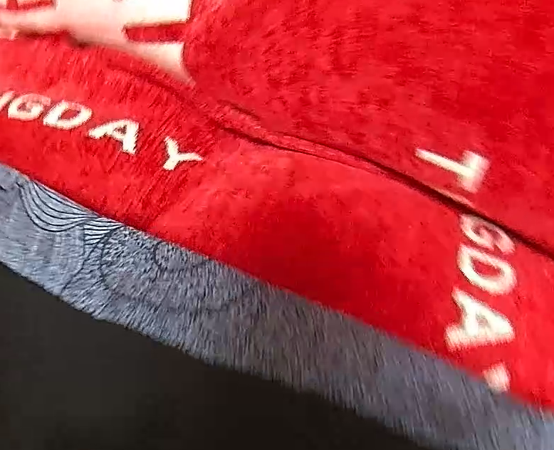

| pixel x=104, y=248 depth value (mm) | 187 |
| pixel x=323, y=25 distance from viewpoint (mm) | 225 |
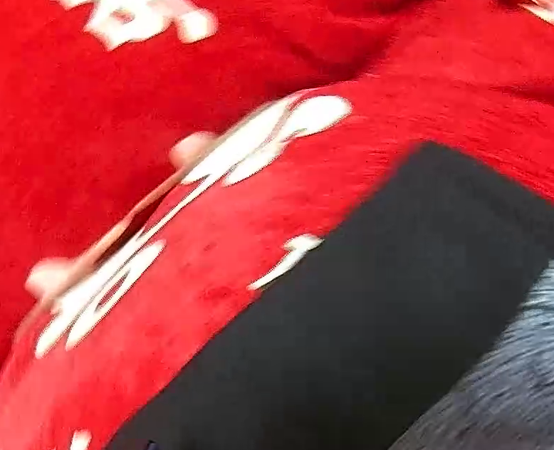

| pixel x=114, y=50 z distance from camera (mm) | 385 |
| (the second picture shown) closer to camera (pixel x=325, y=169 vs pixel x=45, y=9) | pixel x=325, y=169 |
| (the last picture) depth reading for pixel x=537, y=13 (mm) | 353 |
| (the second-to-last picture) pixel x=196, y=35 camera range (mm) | 266 |
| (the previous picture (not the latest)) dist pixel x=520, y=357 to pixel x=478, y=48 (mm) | 151 |
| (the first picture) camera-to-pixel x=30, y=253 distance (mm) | 181 |
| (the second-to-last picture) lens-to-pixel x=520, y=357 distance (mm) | 180 |
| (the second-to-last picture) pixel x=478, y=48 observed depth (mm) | 186 |
